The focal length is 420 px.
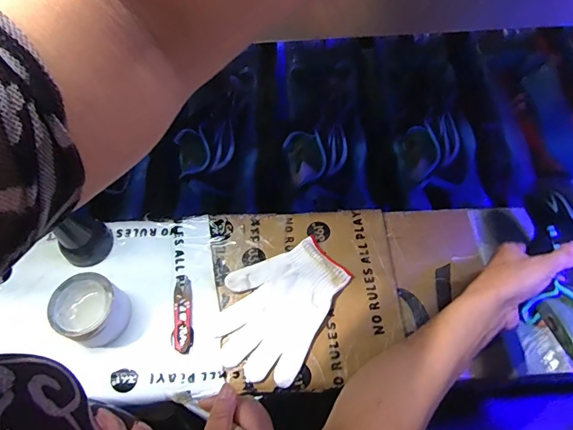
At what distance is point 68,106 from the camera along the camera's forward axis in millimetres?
173

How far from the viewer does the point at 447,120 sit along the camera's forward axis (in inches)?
28.52

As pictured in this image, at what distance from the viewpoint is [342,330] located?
0.55 m

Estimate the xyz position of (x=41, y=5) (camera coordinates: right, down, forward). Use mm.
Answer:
(-94, -80, 164)

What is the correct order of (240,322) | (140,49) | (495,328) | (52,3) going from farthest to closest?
(240,322) → (495,328) → (140,49) → (52,3)

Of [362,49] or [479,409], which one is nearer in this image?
[479,409]

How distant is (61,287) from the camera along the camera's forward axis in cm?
53.7

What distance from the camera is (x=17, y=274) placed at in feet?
2.00

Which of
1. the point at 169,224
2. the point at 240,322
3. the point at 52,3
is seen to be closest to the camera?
the point at 52,3

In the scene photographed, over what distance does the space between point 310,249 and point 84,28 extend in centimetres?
44.8

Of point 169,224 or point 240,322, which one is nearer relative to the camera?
point 240,322

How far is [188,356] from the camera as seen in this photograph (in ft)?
1.76

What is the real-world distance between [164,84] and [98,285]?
422 millimetres

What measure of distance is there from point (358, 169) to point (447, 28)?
1.238 feet

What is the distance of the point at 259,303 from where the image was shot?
22.09 inches

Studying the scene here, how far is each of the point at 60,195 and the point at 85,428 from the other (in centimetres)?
17.7

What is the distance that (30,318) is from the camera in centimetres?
57.3

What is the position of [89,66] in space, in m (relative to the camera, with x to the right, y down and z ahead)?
(-0.082, -0.062, 0.178)

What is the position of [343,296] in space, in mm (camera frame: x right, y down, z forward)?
(76, 109, 564)

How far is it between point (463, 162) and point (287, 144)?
0.31 metres

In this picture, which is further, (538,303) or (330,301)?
(330,301)

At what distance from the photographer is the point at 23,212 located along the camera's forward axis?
17.4cm

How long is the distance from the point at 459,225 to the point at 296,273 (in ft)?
0.83
